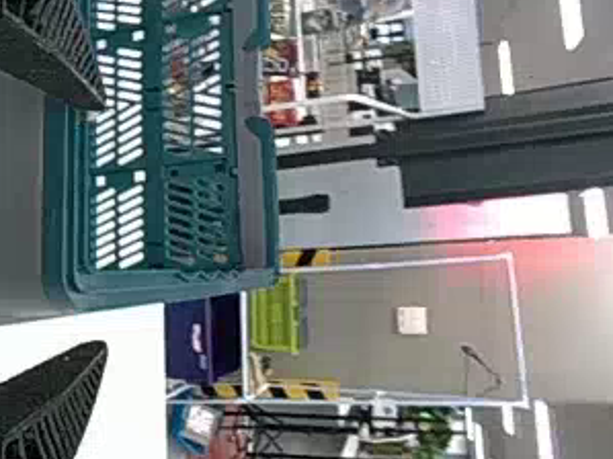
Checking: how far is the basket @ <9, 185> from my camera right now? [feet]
Approx. 0.6 feet.

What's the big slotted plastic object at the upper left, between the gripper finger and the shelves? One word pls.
Basket

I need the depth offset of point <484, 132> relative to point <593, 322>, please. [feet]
Approx. -1.9 feet.

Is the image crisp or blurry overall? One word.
Blurry

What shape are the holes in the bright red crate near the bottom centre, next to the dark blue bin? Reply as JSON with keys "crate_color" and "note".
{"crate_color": "yellow-green", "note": "The crate next to the dark blue bin is yellow-green, not red; its hole shape isn't clear at this resolution."}

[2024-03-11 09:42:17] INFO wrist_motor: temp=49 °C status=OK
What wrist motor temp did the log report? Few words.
49 °C

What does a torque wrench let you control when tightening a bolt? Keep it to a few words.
The tightening torque applied

